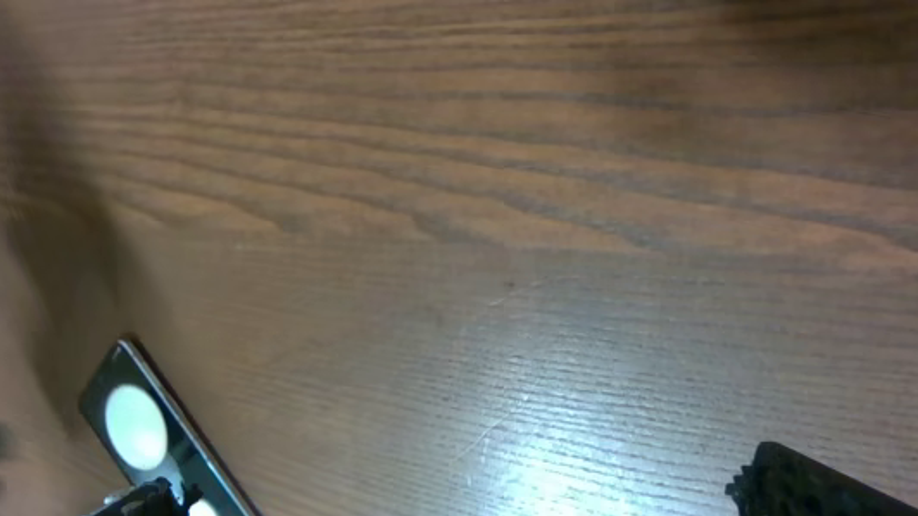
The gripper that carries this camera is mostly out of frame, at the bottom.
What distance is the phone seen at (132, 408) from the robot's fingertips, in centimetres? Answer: about 32.1 cm
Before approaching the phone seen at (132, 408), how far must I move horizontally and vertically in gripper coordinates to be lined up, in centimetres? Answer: left by 19.6 cm / down by 13.0 cm
